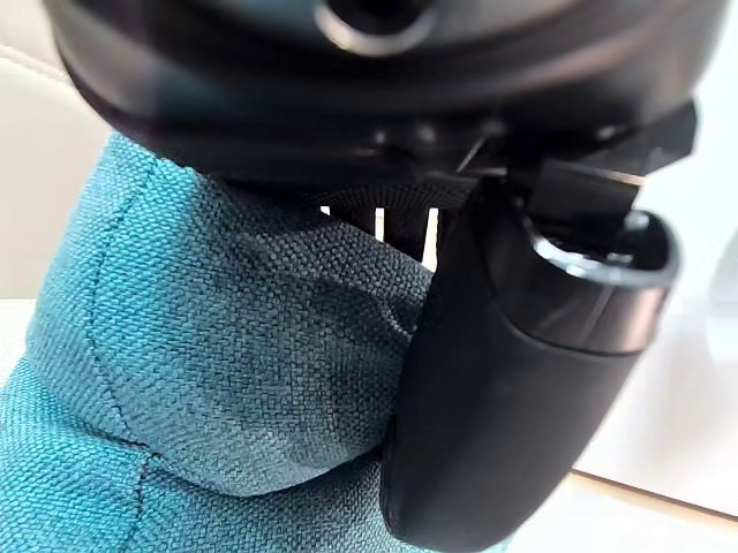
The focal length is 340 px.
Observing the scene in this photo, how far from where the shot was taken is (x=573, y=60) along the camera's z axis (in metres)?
0.038

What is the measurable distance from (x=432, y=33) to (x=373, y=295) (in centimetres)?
4.2

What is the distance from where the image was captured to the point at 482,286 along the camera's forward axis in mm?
51

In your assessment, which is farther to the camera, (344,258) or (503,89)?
(344,258)

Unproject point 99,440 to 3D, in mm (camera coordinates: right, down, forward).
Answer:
(-55, 29, 67)

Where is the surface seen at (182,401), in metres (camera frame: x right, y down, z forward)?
(-0.036, 0.019, 0.061)

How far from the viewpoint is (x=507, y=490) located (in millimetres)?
63

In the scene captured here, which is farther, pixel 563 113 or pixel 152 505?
pixel 152 505

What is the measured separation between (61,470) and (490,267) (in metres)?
0.087

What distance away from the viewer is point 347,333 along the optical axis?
6.6 cm

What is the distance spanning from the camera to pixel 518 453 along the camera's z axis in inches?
2.31

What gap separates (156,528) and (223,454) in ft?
0.071

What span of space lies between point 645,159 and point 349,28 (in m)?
0.044

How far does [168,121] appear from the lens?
48mm

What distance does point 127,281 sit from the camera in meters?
0.059

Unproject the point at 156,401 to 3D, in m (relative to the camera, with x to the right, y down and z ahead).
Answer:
(-0.040, 0.019, 0.061)

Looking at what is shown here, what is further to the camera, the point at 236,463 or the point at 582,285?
the point at 236,463

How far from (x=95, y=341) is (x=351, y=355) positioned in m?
0.045

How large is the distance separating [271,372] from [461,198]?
1.91 inches

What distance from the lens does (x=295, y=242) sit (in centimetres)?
6.2

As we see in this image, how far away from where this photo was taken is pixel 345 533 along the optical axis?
0.080 meters
